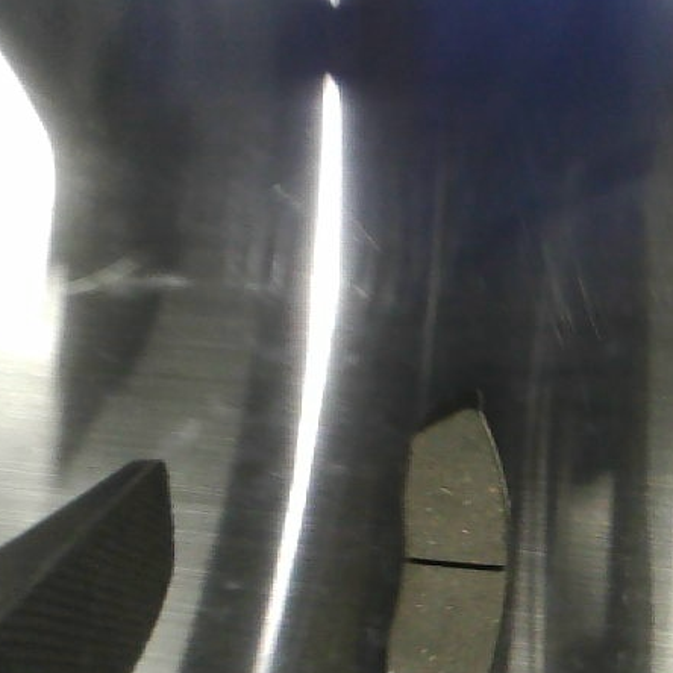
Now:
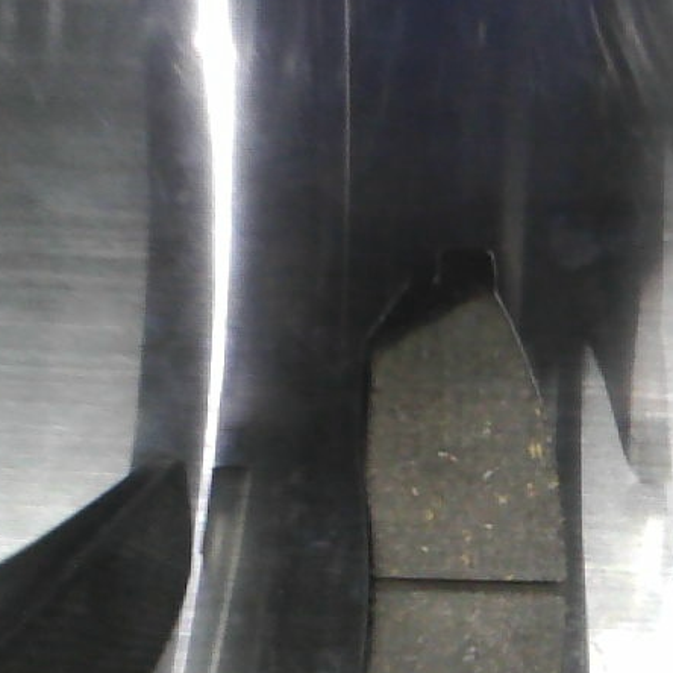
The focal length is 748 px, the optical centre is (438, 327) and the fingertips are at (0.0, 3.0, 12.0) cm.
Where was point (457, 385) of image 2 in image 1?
[453, 453]
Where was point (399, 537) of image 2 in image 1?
[418, 535]
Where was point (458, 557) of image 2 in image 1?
[448, 548]
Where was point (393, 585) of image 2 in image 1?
[413, 563]
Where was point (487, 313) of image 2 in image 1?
[470, 416]
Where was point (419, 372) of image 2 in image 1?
[434, 445]
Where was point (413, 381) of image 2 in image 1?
[431, 449]
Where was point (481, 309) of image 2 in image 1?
[467, 415]
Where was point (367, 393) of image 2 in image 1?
[407, 456]
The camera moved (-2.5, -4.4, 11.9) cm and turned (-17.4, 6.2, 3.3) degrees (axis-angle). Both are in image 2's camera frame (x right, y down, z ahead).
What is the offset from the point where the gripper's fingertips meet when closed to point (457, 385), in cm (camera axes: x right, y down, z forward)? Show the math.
Match in image 1: (453, 453)
Lens distortion: small
Without the rotation = (453, 453) rotated by (17.4, -6.2, -3.3) degrees = (372, 225)
Disparity in y = 225 - 385 = -160 px
Pixels from centre = 225 - 327 = -102 px
Depth = (focal length * move down - pixels from centre * move ahead) / disparity = (748 * (-4.4) - (-102) * 11.9) / (-160) = (-3291.2 - (-1213.8)) / (-160) = -2077.4 / (-160) = 13.0 cm
Right of the camera = (x - centre x) * depth / focal length = (457 - 438) * 13.0 / 748 = 0.3 cm
Down from the camera = (y - centre y) * depth / focal length = (385 - 327) * 13.0 / 748 = 1.0 cm
Offset = (right, down, depth) - fingertips = (0.3, 1.0, 13.0) - (0.0, 3.0, 12.0) = (0.3, -2.0, 1.0) cm
Between the fingers? no
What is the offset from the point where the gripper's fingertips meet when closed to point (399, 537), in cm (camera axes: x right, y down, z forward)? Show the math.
Match in image 1: (418, 535)
Lens distortion: small
Without the rotation = (418, 535) rotated by (17.4, -6.2, -3.3) degrees = (343, 306)
Disparity in y = 306 - 537 = -231 px
Pixels from centre = 306 - 327 = -21 px
Depth = (focal length * move down - pixels from centre * move ahead) / disparity = (748 * (-4.4) - (-21) * 11.9) / (-231) = (-3291.2 - (-249.9)) / (-231) = -3041.3 / (-231) = 13.2 cm
Right of the camera = (x - centre x) * depth / focal length = (399 - 438) * 13.2 / 748 = -0.7 cm
Down from the camera = (y - centre y) * depth / focal length = (537 - 327) * 13.2 / 748 = 3.7 cm
Offset = (right, down, depth) - fingertips = (-0.7, 3.7, 13.2) - (0.0, 3.0, 12.0) = (-0.7, 0.7, 1.2) cm
Between the fingers? maybe
